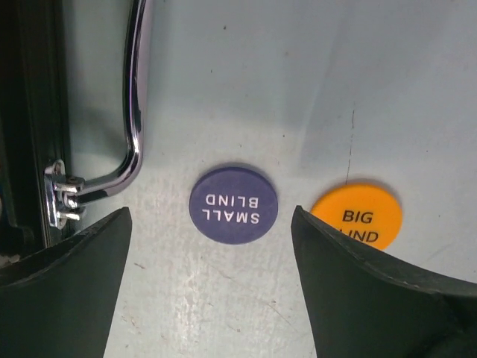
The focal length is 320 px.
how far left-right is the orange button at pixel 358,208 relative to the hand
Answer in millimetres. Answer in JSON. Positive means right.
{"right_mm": 77}
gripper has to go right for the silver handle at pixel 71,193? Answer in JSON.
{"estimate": false}
